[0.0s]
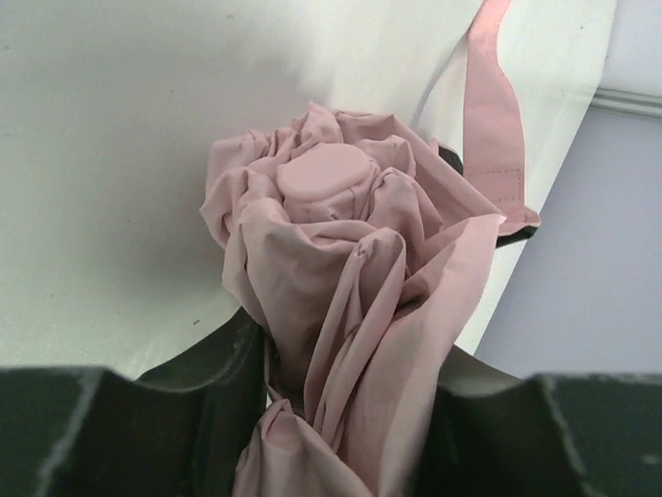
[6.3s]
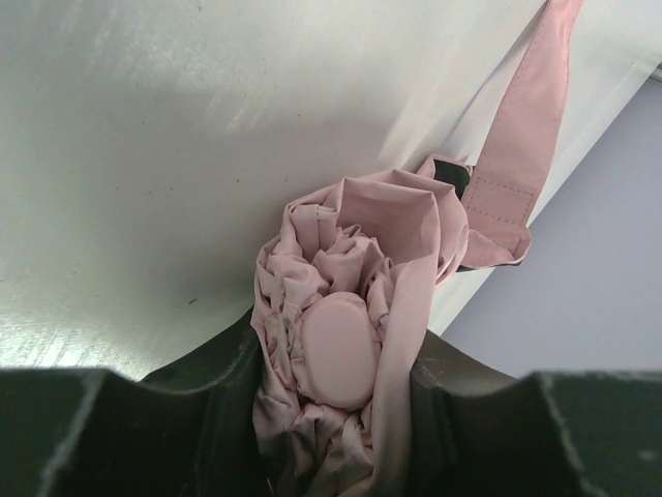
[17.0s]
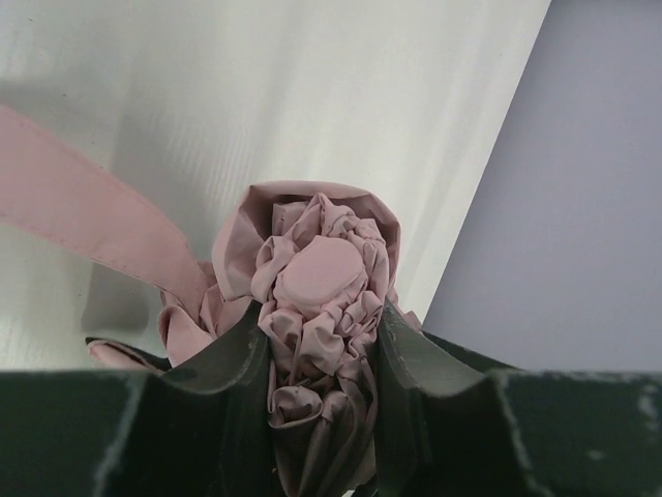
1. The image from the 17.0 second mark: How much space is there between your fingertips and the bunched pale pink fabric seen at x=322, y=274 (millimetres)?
45 mm.
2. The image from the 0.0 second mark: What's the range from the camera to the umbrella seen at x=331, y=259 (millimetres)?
89 mm.
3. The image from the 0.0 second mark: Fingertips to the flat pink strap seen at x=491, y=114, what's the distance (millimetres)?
142 mm.
